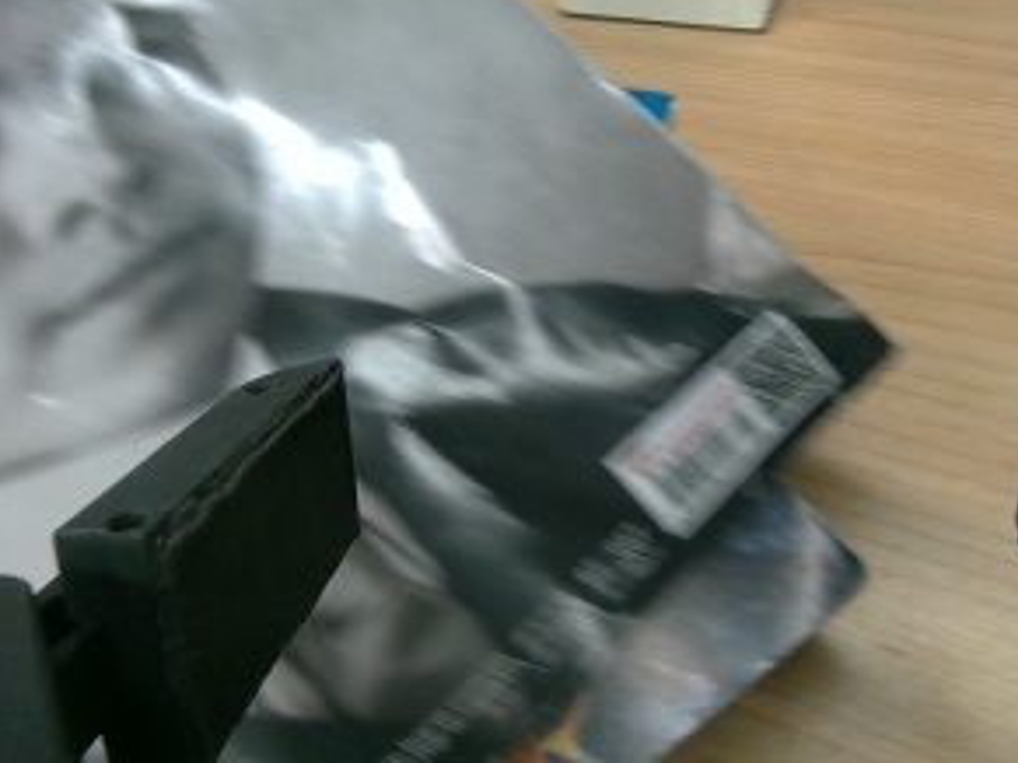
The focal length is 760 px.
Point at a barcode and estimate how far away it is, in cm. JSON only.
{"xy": [704, 439], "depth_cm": 11.9}
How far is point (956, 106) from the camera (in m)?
0.217
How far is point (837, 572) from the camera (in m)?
0.110
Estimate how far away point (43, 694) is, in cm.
4.8
